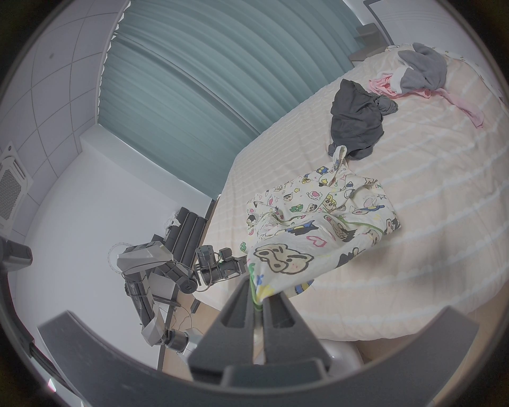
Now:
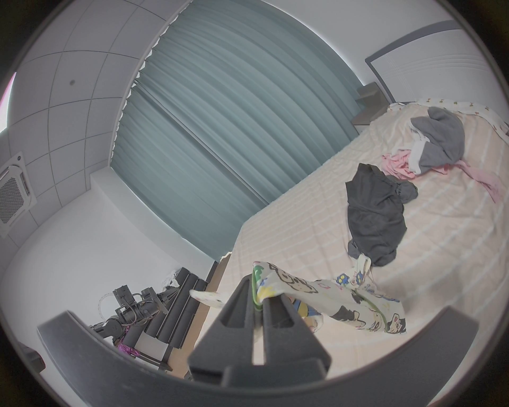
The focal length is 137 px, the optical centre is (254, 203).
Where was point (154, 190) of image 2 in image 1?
[146, 135]
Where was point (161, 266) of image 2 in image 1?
[161, 208]
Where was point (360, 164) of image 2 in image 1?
[343, 80]
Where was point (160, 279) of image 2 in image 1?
[162, 221]
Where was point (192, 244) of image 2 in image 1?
[189, 184]
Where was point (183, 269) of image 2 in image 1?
[182, 208]
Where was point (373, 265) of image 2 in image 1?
[350, 156]
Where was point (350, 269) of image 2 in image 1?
[329, 162]
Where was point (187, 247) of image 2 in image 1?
[184, 188]
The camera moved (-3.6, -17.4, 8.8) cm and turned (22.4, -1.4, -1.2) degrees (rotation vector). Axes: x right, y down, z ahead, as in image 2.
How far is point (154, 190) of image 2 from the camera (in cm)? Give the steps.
In image 1: (146, 135)
Lens distortion: too large to triangulate
Depth ≈ 195.6 cm
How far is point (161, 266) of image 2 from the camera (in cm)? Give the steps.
In image 1: (161, 208)
Lens distortion: too large to triangulate
Depth ≈ 188.0 cm
